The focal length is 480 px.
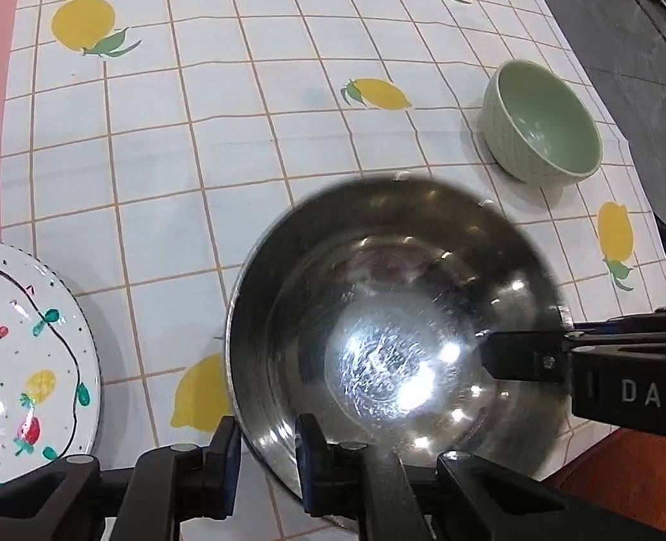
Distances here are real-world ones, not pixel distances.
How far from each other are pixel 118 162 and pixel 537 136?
0.995 feet

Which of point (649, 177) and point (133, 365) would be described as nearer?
point (133, 365)

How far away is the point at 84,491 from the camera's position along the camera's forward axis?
7.3 cm

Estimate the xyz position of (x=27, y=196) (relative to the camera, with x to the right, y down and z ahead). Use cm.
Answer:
(-17.0, -4.6, 22.8)

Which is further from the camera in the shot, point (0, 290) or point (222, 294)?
point (222, 294)

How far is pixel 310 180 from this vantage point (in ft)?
0.92

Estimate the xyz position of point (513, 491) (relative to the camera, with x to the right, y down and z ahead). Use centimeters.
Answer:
(3.6, 4.1, 8.1)

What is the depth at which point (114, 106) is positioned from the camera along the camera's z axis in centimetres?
26.1

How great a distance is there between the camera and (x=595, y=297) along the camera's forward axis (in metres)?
0.33

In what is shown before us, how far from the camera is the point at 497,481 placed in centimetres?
8.4

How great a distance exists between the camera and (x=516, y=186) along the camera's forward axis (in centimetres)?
33.4

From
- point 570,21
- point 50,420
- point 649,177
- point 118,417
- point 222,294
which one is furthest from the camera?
point 570,21

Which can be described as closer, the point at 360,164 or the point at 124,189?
the point at 124,189

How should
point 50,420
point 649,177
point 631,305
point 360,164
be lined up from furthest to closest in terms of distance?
1. point 649,177
2. point 631,305
3. point 360,164
4. point 50,420

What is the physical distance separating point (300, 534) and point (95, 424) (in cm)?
11.7

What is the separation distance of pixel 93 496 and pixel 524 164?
1.005 ft

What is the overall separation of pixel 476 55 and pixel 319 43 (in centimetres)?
14.5

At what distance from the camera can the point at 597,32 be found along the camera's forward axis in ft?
4.22

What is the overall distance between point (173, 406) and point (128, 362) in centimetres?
3.2

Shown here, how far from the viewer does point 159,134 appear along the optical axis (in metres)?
0.26

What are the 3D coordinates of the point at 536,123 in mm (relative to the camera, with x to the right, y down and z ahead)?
(162, -117, 341)

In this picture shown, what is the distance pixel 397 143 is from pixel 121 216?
0.595ft

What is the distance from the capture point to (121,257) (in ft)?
0.77
